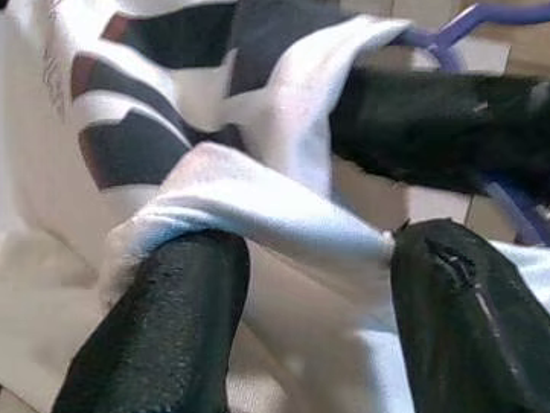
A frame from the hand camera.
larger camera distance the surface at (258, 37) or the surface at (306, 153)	The surface at (258, 37).
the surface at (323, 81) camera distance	7 inches.
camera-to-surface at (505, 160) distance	7 inches.
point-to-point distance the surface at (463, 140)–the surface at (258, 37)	3 inches.
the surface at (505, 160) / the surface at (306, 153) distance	2 inches.
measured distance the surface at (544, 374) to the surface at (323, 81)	5 inches.
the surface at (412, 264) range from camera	3 inches.
